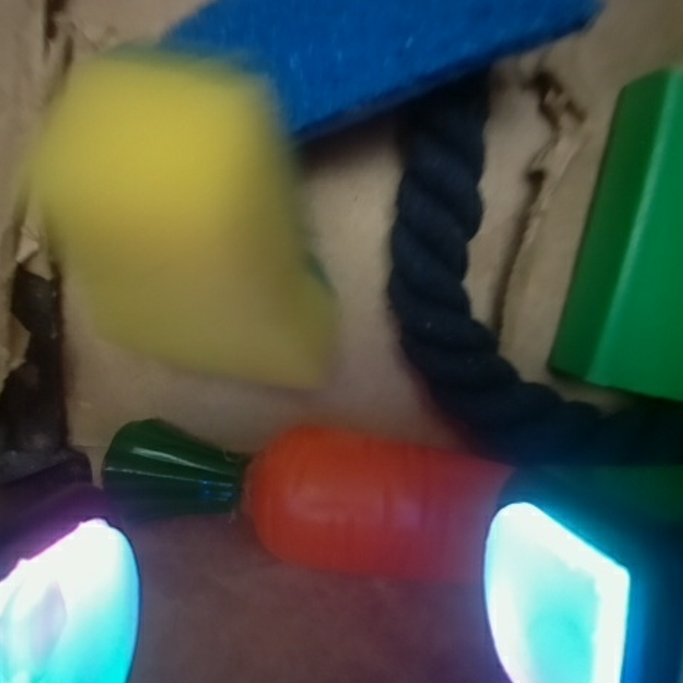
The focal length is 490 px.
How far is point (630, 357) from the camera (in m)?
0.089
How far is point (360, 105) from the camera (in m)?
0.077
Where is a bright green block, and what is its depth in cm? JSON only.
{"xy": [654, 238], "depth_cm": 8.5}
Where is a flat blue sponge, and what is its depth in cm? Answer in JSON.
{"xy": [381, 44], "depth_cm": 7.4}
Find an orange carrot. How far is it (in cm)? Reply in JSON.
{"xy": [375, 503], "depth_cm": 9.2}
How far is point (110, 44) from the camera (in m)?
0.098
